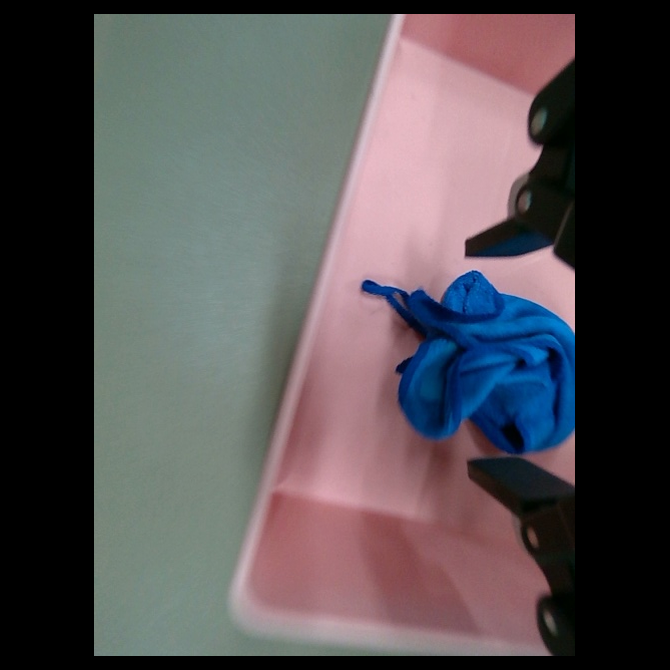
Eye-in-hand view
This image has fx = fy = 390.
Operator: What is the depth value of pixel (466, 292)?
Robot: It's 24.1 cm away.
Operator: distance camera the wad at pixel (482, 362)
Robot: Its depth is about 20.1 cm.
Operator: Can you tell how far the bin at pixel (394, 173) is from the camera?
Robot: Roughly 24.7 cm.
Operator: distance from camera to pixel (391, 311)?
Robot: Roughly 24.6 cm from the viewpoint.
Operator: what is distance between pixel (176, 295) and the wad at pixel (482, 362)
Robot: Straight line: 17.2 cm.
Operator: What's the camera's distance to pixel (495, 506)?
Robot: Depth: 26.2 cm.
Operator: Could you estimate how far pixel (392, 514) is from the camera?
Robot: About 24.6 cm from the camera.
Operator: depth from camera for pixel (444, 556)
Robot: Around 21.3 cm.
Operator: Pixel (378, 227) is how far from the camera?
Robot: Depth: 24.5 cm.
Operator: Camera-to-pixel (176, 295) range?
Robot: Roughly 22.0 cm from the viewpoint.
